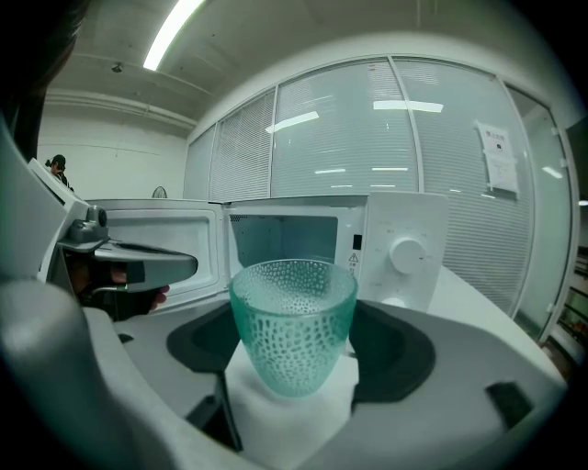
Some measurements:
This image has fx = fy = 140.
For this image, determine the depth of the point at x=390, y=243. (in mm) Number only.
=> 140
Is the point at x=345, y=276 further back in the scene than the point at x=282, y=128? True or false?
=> false
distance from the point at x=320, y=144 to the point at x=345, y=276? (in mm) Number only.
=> 1038
